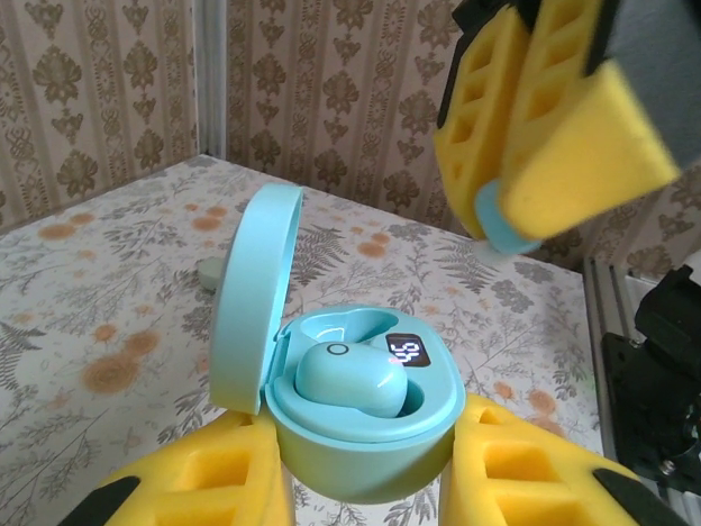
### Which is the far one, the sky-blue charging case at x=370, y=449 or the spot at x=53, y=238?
the spot at x=53, y=238

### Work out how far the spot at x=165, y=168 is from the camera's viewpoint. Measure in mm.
816 mm

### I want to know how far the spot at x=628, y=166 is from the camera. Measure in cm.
9.7 cm

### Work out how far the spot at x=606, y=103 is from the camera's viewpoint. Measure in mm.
90 mm

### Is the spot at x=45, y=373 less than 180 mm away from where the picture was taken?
no

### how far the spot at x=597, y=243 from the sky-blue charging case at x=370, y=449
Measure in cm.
74.8 cm

